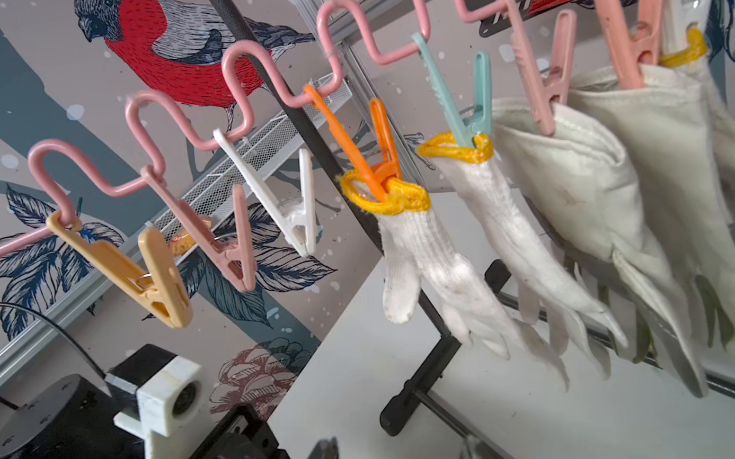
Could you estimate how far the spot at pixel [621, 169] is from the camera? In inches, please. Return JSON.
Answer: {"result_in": 7.7}
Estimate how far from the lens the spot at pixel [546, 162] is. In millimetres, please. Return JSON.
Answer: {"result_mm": 227}
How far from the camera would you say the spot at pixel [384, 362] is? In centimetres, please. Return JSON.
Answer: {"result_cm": 61.5}
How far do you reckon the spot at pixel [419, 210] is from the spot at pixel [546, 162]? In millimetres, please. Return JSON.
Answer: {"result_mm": 92}
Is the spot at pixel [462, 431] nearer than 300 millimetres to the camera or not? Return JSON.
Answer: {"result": false}
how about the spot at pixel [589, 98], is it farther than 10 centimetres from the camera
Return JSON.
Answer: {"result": true}
